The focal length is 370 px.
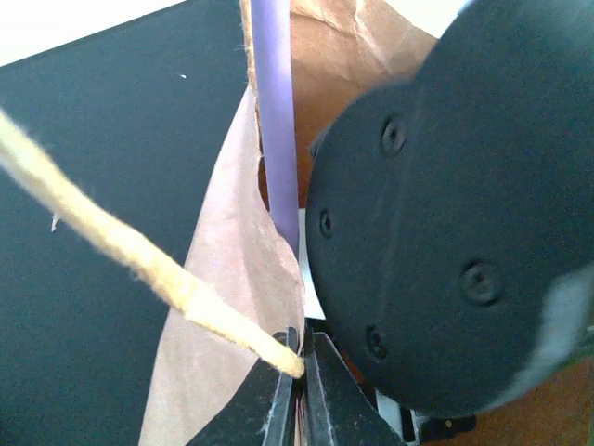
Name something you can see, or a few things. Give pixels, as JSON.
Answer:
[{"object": "tan handle cord", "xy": [121, 247]}]

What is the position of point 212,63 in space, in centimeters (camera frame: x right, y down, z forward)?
(-14.0, -26.3, 58.8)

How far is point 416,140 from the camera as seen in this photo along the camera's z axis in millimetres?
60

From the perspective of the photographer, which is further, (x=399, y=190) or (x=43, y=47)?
(x=43, y=47)

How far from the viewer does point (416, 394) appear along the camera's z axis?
0.223 feet

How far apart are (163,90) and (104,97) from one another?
0.081 meters

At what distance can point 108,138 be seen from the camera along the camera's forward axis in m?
0.466

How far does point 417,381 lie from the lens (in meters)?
0.066

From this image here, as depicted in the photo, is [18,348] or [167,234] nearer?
[18,348]

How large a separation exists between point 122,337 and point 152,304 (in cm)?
4.1

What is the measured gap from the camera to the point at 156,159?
0.465 metres

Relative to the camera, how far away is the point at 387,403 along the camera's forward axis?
16.6 cm

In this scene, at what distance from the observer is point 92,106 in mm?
489

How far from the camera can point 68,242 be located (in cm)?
38.4

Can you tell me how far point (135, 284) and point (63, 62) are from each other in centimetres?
37.1

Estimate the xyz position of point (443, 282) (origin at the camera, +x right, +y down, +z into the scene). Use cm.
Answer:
(2.3, 0.9, 5.8)

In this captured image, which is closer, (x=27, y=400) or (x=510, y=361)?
(x=510, y=361)
